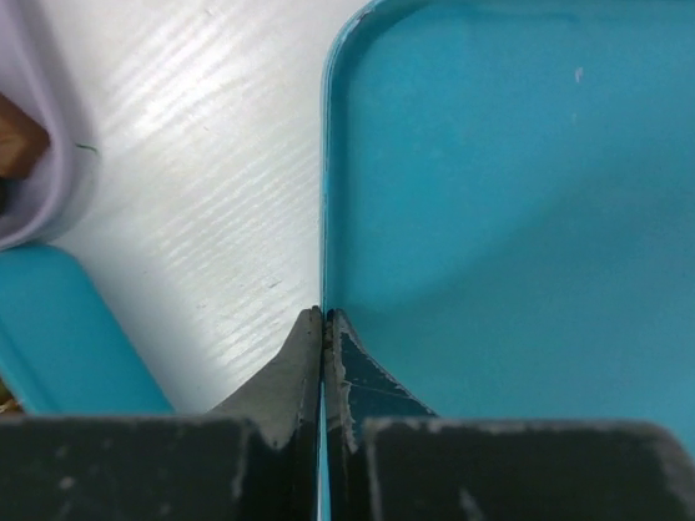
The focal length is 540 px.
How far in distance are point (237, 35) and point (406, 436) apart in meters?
0.180

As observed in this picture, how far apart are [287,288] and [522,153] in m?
0.097

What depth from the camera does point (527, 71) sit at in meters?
0.151

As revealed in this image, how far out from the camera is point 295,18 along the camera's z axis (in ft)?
0.600

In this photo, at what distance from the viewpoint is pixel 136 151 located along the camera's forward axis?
0.196 m

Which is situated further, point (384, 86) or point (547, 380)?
point (547, 380)

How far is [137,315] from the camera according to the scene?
8.33 inches

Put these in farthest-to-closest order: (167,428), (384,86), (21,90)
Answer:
(21,90)
(384,86)
(167,428)

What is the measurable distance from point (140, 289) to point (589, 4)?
179 mm

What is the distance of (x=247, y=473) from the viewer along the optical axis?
3.7 centimetres

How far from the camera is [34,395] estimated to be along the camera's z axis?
15.9 centimetres

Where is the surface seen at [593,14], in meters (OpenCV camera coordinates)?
(0.067, -0.068, 0.149)

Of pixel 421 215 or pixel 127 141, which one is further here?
pixel 127 141

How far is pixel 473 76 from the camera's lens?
5.90 inches

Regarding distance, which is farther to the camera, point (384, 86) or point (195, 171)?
point (195, 171)

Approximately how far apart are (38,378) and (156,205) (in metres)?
0.073

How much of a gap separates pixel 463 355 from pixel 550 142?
0.072 metres

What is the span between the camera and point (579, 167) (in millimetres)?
162

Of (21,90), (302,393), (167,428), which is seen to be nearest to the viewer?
(167,428)

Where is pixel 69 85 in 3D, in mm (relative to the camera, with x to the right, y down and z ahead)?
(-101, -64, 191)

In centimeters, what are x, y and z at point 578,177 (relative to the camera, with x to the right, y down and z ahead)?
(6.9, -2.5, 16.4)

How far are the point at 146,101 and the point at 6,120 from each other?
48 mm

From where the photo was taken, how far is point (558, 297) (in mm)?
176
